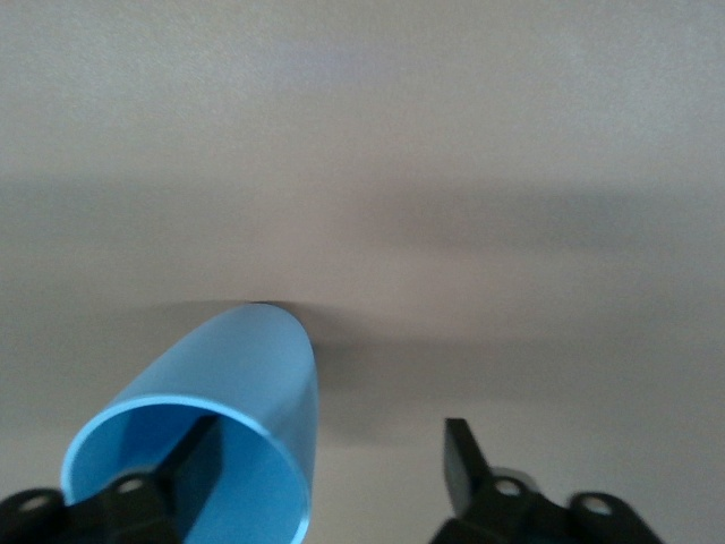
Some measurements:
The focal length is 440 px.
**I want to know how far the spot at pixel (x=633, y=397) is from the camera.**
0.242m

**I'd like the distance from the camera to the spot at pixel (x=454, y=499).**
0.132m

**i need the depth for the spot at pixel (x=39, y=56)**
0.188m

